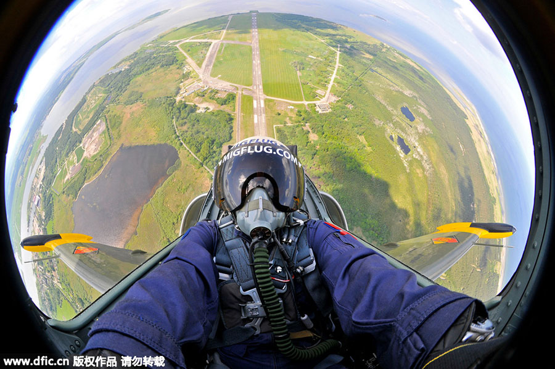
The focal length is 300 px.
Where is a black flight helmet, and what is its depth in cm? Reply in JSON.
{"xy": [259, 173], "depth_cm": 89.3}
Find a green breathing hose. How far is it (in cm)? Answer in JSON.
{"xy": [279, 313], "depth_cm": 75.2}
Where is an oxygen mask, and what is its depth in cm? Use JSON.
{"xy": [259, 215], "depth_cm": 82.5}
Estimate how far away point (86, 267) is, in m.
1.080
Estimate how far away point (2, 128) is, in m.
0.509
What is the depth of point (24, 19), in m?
0.473
